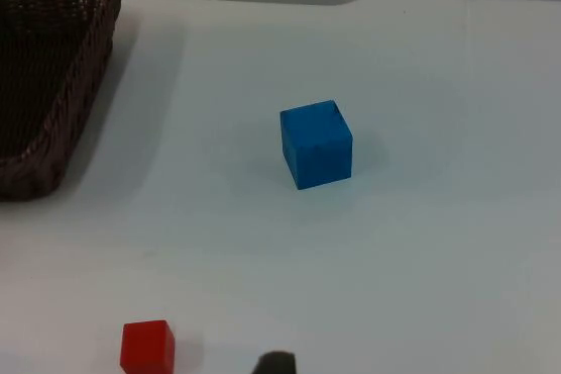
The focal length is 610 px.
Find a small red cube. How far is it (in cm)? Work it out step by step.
Pixel: (147, 350)
Endpoints: (120, 350), (175, 350)
Apparent size = 175 - 120 = 55 px
Real size: about 3.6 cm
Depth = focal length * real size / apparent size = 610 * 3.6 / 55 = 39.9 cm
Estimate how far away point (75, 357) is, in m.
0.43
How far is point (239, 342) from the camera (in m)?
0.44
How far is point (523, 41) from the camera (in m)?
0.66
